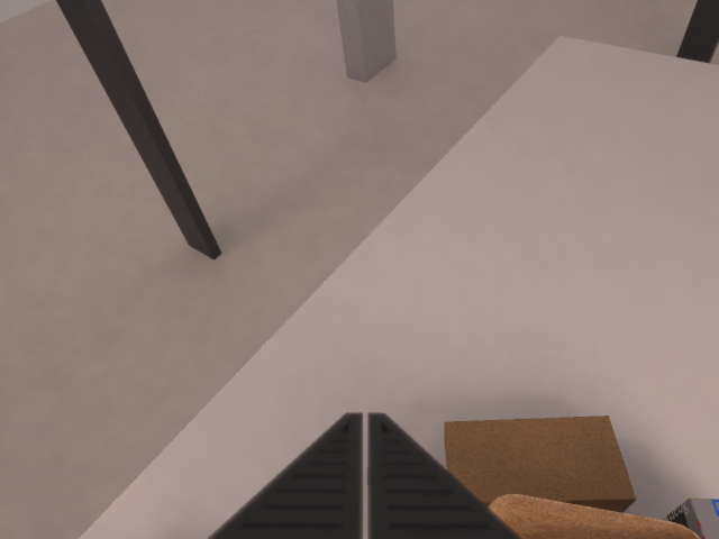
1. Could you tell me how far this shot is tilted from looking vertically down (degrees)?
41°
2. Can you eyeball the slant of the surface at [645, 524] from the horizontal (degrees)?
89°
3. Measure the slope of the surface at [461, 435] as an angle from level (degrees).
0°
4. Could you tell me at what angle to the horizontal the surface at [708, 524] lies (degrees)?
0°
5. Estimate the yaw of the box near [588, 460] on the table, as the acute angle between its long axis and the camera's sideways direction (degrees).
1°
